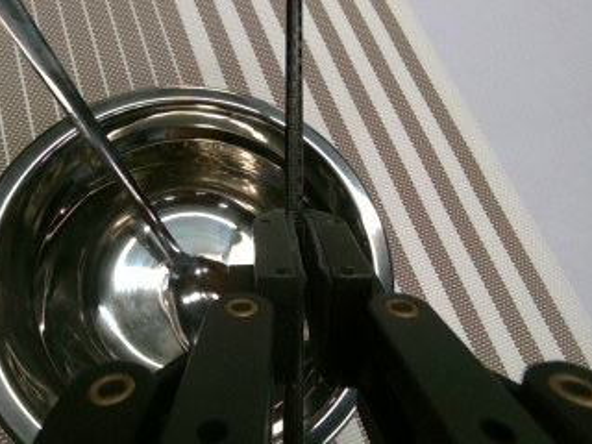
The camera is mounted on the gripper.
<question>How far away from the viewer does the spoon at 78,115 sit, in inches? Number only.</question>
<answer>5.2</answer>
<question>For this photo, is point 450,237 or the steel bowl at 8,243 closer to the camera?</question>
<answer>steel bowl at 8,243</answer>
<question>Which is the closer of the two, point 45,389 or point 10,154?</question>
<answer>point 45,389</answer>
